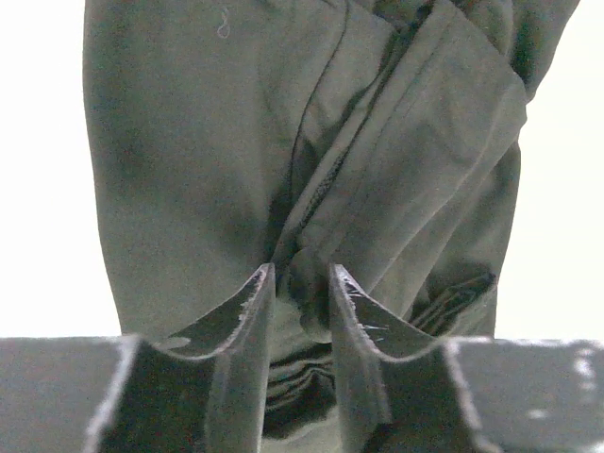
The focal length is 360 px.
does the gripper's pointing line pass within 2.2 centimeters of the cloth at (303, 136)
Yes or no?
No.
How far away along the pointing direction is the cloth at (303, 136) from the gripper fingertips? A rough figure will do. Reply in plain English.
The cloth at (303, 136) lies ahead of the gripper tips, along the gripper axis, by 0.05 meters.
